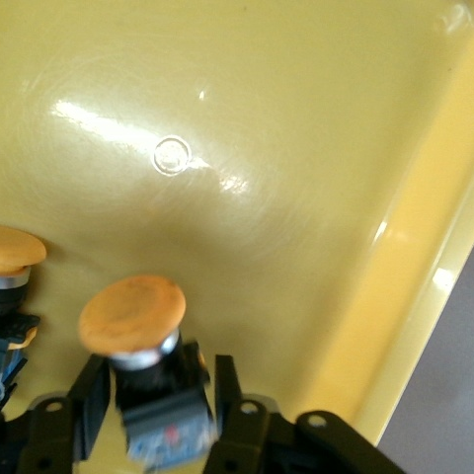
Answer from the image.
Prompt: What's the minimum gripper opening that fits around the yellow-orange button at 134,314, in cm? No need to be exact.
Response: Looks like 4 cm.

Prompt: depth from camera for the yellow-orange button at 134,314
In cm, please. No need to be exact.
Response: About 14 cm from the camera.

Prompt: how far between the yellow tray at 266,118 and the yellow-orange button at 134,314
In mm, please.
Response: That's roughly 105 mm.

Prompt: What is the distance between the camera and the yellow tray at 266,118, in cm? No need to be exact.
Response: It's 17 cm away.

